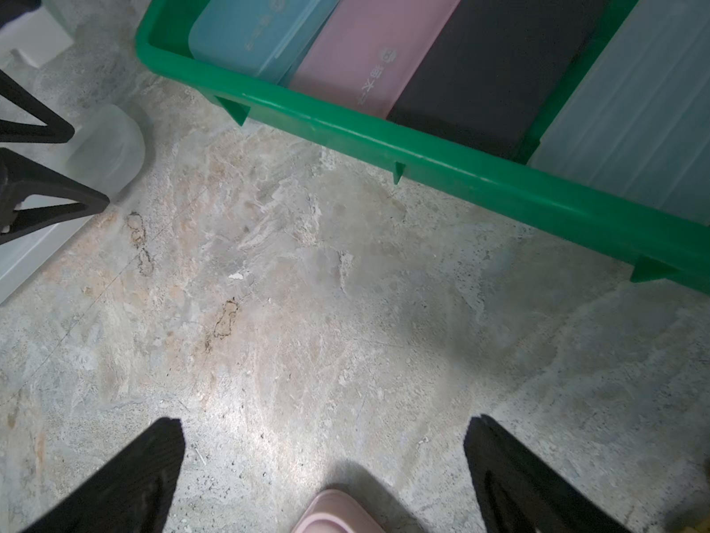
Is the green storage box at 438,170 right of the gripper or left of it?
Should be right.

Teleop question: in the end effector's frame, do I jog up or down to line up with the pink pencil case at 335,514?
It's down in the gripper's frame.

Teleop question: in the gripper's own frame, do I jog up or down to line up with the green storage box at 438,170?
You'd move up.

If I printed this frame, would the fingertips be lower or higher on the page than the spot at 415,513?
The fingertips are higher in the frame.

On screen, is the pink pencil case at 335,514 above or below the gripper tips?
In the image, the pink pencil case at 335,514 is below the gripper tips.

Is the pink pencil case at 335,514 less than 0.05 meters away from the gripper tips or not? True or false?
false

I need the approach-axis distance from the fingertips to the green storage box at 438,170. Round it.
The green storage box at 438,170: 8 centimeters.

